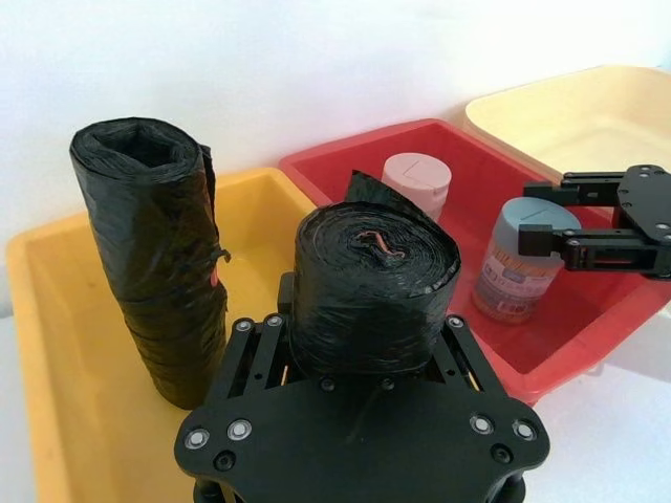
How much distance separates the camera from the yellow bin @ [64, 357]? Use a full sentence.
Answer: The yellow bin @ [64, 357] lies at roughly 23.5 centimeters from the camera.
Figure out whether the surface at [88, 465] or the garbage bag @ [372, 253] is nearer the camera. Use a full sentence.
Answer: In this photo, of the garbage bag @ [372, 253] and the surface at [88, 465], the one closer to the camera is the garbage bag @ [372, 253].
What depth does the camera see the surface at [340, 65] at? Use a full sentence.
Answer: The depth of the surface at [340, 65] is 33.0 centimeters.
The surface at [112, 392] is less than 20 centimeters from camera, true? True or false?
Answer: False.
